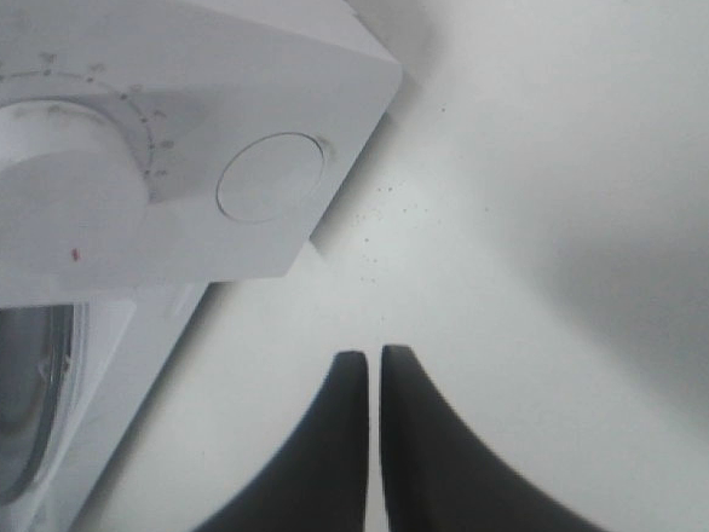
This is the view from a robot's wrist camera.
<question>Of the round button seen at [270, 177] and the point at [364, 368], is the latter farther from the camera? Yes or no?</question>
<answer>no</answer>
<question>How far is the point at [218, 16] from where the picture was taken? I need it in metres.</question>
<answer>0.133</answer>
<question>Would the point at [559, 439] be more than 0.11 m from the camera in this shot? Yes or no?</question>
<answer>yes</answer>
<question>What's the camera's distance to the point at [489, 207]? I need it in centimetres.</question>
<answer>17.7</answer>
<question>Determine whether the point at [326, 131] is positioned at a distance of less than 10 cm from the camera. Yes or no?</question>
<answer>no</answer>
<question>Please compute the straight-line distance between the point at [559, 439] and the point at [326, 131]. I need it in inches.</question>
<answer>4.1</answer>
